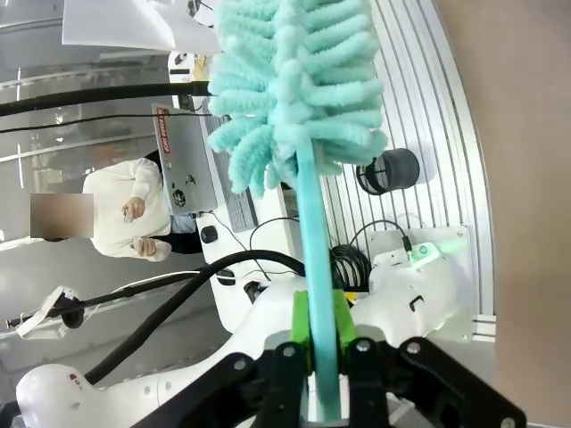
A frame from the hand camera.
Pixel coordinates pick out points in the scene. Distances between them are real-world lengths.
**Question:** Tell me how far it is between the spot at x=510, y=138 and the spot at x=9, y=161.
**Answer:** 114.5 inches

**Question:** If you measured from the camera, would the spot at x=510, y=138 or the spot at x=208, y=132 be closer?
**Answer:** the spot at x=510, y=138

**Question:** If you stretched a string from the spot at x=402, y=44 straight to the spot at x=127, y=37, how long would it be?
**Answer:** 21.3 inches

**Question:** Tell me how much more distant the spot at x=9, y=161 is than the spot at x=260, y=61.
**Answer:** 69.7 inches

